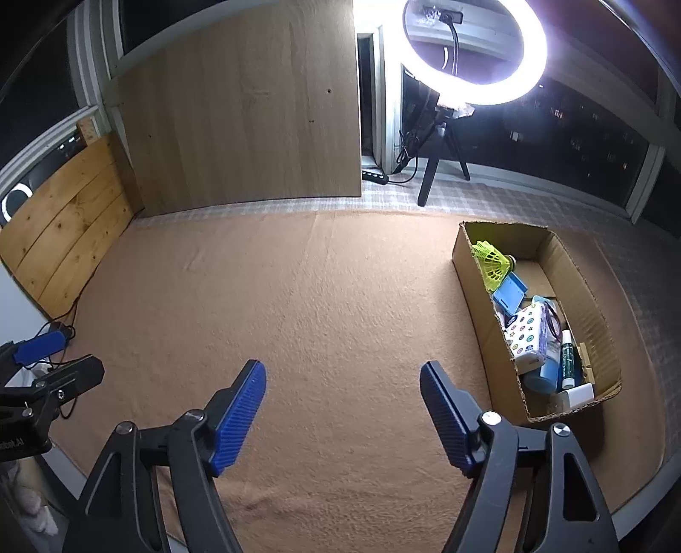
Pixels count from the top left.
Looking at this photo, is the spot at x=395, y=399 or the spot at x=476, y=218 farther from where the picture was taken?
The spot at x=476, y=218
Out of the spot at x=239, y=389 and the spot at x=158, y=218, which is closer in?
The spot at x=239, y=389
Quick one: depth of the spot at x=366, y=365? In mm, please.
269 mm
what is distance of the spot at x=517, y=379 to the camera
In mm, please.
180 mm
